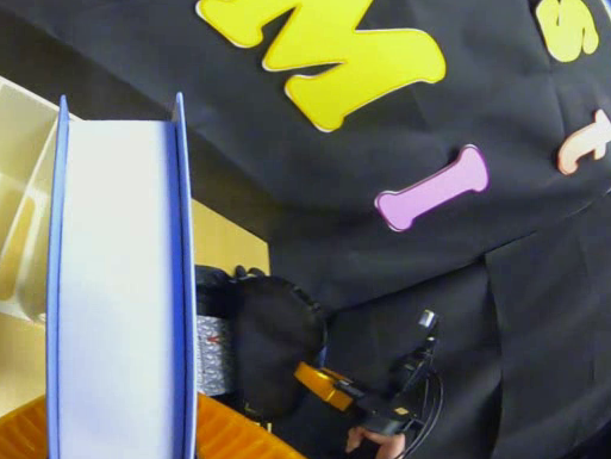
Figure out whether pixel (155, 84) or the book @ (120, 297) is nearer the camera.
Going with the book @ (120, 297).

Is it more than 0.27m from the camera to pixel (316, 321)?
yes

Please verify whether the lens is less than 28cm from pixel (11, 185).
no

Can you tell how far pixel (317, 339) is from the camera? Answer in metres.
Somewhere near 0.591m.

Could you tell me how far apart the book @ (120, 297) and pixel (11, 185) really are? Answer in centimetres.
Roughly 46.5cm in a straight line.

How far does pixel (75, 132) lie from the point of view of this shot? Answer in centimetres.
10.2cm.

